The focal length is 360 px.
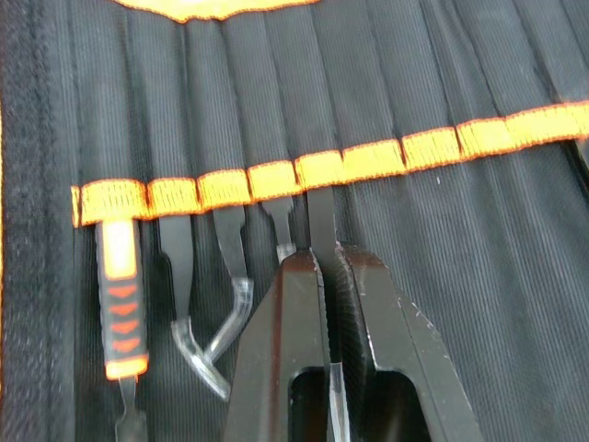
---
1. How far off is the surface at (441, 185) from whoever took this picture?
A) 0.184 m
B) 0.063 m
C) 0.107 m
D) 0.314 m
C) 0.107 m
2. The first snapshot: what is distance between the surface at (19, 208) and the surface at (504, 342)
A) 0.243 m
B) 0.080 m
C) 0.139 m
C) 0.139 m
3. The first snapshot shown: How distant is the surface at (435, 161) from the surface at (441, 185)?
0.007 m
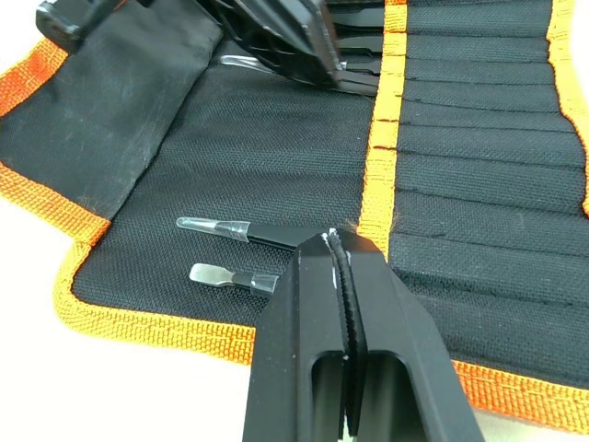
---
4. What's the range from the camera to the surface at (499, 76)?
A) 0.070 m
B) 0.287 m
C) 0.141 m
C) 0.141 m
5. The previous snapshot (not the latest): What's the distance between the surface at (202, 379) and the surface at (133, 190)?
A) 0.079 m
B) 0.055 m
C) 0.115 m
B) 0.055 m
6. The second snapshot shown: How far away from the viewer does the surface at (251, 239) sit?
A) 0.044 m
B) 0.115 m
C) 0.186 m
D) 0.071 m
B) 0.115 m
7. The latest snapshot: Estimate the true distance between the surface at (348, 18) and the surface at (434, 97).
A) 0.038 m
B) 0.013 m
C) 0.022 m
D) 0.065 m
D) 0.065 m
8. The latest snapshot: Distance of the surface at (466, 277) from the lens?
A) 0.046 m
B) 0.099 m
B) 0.099 m
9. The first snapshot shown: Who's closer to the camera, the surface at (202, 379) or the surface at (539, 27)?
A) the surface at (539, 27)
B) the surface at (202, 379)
B) the surface at (202, 379)
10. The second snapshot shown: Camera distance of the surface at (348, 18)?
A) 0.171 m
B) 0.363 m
A) 0.171 m
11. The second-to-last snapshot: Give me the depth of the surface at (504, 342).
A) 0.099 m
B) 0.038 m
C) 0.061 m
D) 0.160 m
A) 0.099 m
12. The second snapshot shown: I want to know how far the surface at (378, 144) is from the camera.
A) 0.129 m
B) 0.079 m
A) 0.129 m
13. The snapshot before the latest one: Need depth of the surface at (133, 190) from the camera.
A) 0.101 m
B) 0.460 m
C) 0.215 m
A) 0.101 m
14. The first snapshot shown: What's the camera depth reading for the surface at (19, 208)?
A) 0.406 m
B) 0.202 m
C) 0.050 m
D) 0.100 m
D) 0.100 m
